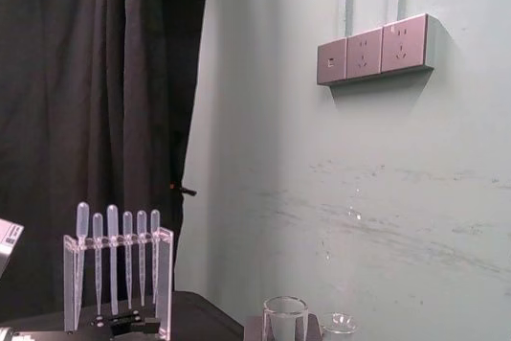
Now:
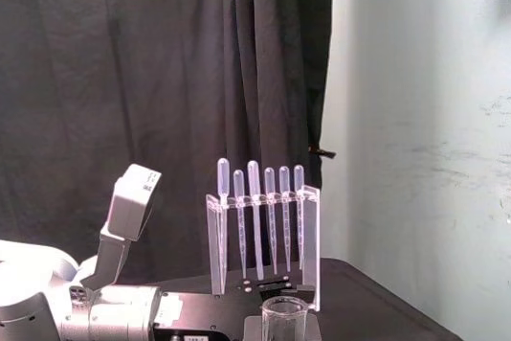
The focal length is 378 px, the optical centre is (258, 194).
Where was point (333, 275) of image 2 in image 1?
[186, 307]
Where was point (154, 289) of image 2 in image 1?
[5, 330]
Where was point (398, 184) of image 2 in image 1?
[249, 223]
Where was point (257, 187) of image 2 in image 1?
[116, 229]
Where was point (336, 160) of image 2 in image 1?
[197, 197]
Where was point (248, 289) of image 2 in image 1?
[100, 324]
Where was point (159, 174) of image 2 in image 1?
[21, 227]
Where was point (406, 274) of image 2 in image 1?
[254, 303]
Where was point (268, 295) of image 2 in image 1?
[118, 328]
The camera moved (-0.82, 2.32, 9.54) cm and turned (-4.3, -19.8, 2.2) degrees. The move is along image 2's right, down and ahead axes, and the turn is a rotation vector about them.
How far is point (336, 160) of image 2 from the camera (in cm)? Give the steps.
Match in image 1: (197, 197)
Lens distortion: small
With the camera's turn undone = (197, 197) rotated by (4.3, 19.8, -2.2) degrees = (329, 168)
Shift in y = 168 - 160 = 8 px, too small to triangulate
Depth: about 142.2 cm
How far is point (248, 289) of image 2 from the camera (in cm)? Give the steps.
Match in image 1: (100, 324)
Lens distortion: small
With the camera's turn undone = (100, 324) rotated by (4.3, 19.8, -2.2) degrees = (245, 288)
Shift in x = 245 - 248 = -3 px, too small to triangulate
Depth: about 37.1 cm
